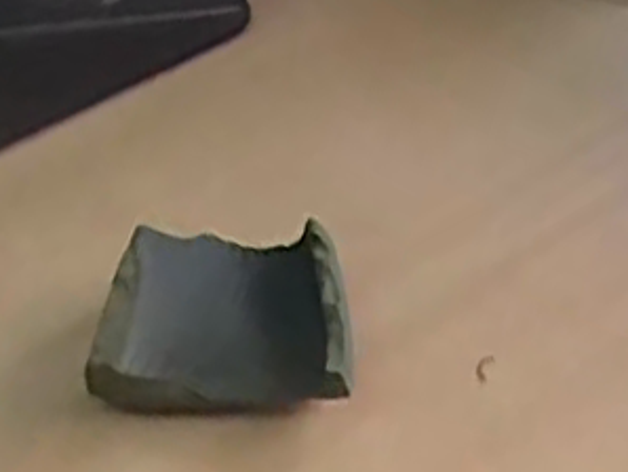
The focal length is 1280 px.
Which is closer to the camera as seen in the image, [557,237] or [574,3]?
[557,237]

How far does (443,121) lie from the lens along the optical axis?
595 millimetres

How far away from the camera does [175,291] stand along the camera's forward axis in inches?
18.73

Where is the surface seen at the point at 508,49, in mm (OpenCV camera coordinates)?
(98, -93, 632)

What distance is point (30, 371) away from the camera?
490 mm

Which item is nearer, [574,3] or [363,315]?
[363,315]

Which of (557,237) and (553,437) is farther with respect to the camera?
(557,237)

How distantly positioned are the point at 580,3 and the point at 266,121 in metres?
0.185

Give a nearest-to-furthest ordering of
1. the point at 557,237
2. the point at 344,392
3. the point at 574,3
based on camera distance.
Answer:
1. the point at 344,392
2. the point at 557,237
3. the point at 574,3

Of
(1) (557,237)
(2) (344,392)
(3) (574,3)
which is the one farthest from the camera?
(3) (574,3)

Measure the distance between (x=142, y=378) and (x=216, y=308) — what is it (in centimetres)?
3.7

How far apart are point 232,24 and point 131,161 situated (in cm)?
10.4

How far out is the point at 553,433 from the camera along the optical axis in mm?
448

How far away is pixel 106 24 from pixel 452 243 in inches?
7.76

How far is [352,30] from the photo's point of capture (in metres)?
0.649

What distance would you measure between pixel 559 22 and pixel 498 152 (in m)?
0.117

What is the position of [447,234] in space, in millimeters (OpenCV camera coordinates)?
(54, -1, 519)

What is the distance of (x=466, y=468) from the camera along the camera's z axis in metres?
0.443

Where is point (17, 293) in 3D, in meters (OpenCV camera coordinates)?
(-0.119, 0.023, 0.524)

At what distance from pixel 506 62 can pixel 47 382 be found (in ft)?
0.910

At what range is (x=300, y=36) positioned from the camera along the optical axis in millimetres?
648

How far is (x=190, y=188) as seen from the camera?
56.4 cm

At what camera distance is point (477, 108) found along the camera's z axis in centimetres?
60.1
